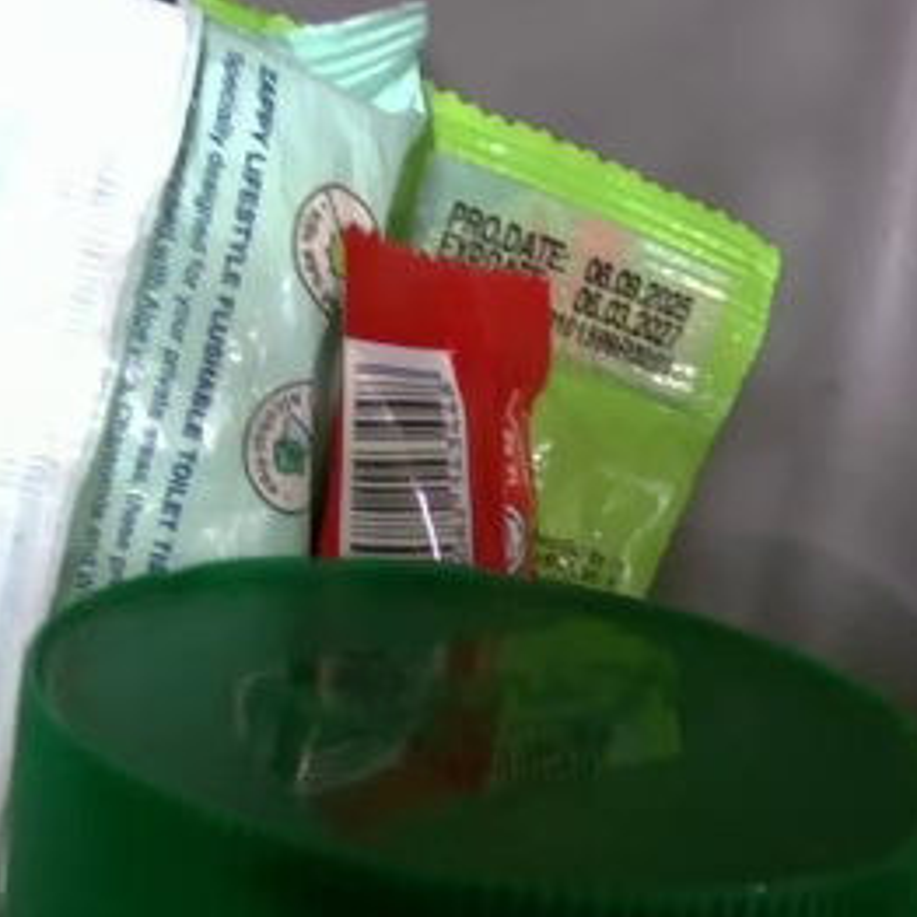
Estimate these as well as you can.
(1) Longest side of the barcode at pixel x=407, y=502 — how long?
Solution: It comes to about 21 millimetres.
(2) How much is the distance from the pale green wipes packet at pixel x=306, y=127 to the barcode at pixel x=407, y=502?
Solution: Close to 37 millimetres.
(3) Camera-to-pale green wipes packet at pixel x=306, y=127 range?
Solution: Around 107 millimetres.
(4) Please report the distance between the lens and the barcode at pixel x=407, y=502.
Solution: The barcode at pixel x=407, y=502 sits about 115 millimetres away.
